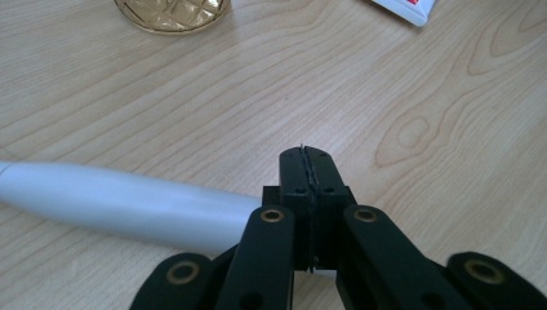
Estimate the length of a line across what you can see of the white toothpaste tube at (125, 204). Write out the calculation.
Real size ≈ 2.4 cm
Edge pixels: (120, 233), (131, 175)
Apparent size = √((131 − 120)² + (233 − 175)²) = 59 px
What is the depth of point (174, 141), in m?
0.14
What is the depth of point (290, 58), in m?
0.17
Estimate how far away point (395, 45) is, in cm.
18.1
